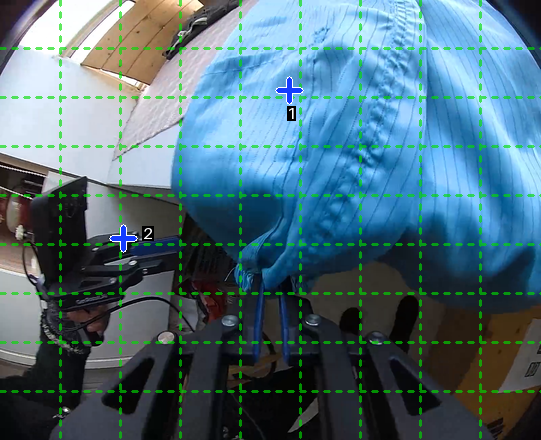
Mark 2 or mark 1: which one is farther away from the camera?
mark 2
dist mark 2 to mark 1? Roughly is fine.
approximately 0.26 metres
